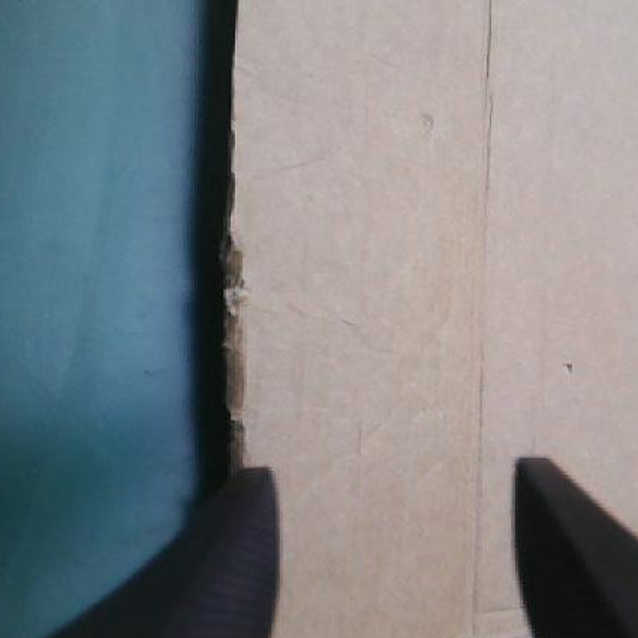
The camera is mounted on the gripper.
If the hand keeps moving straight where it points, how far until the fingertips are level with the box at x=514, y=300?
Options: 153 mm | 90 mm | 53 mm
153 mm
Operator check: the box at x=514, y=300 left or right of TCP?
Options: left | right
right
